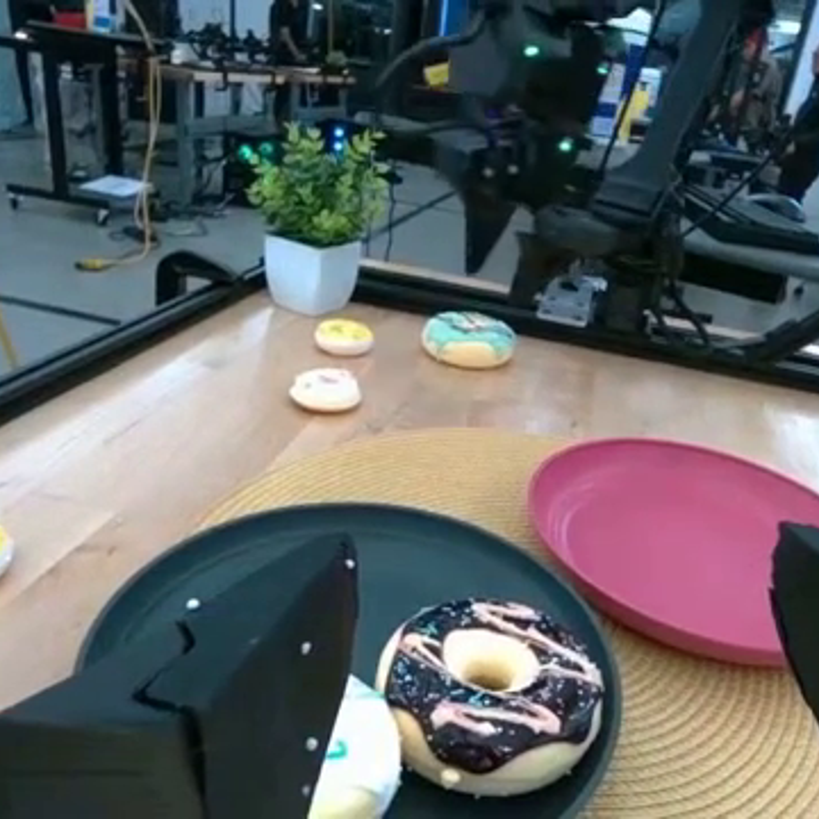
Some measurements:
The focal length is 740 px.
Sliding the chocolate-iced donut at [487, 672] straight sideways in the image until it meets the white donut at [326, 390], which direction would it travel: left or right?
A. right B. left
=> B.
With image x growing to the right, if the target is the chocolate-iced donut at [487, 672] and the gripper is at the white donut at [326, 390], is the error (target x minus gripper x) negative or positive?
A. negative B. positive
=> B.
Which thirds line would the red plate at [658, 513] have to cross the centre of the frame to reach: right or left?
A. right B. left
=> B.
